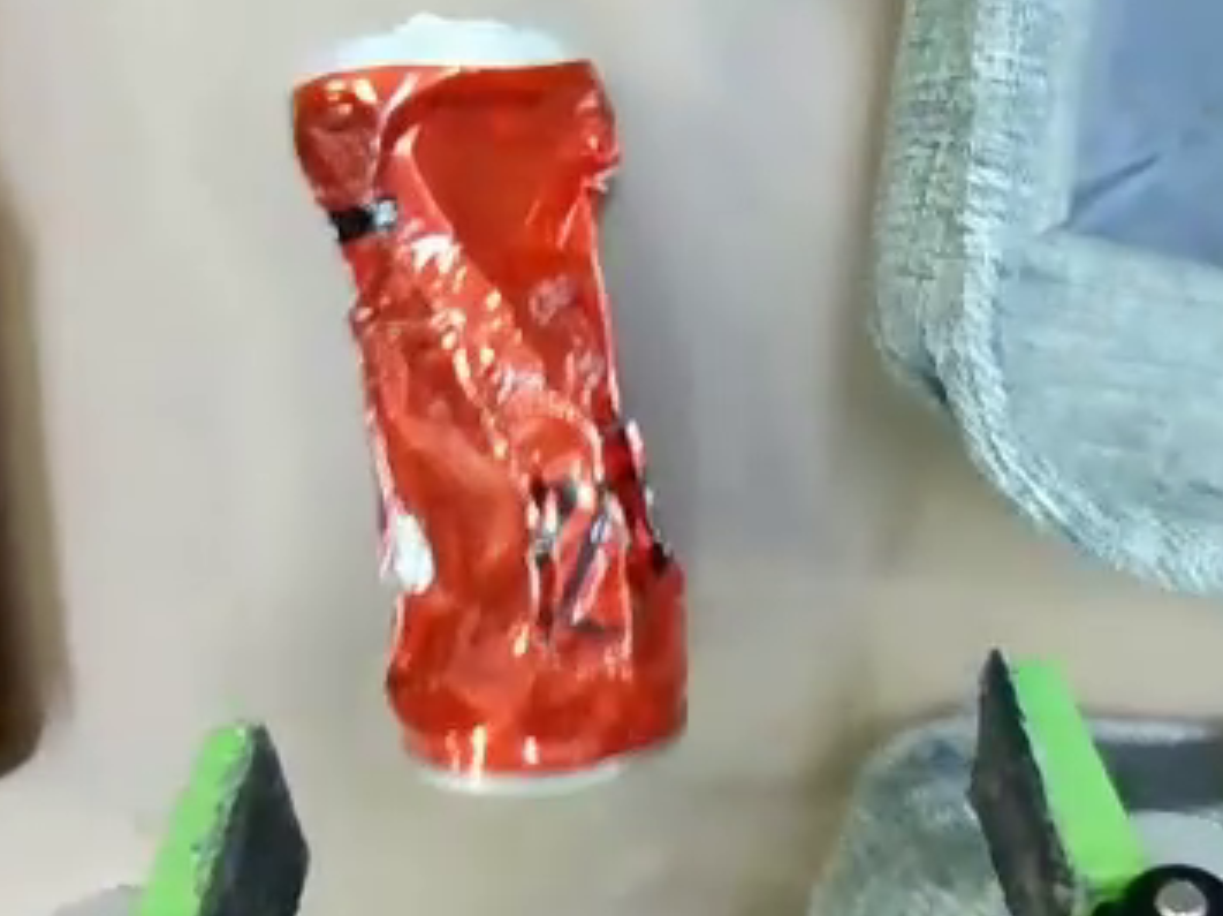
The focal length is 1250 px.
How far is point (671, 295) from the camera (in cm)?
23.9
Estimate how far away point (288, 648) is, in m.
0.25
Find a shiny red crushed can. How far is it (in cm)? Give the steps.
Location: (450, 136)
Edge pixels: (436, 23), (564, 783)
Span in the image = √((564 − 436)² + (783 − 23)²) = 771 px
Physical span ≈ 12.4 cm
Distance from the camera = focal length × physical span / span in the image = 1250 × 12.4 / 771 = 20.1 cm
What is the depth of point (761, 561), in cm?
24.4
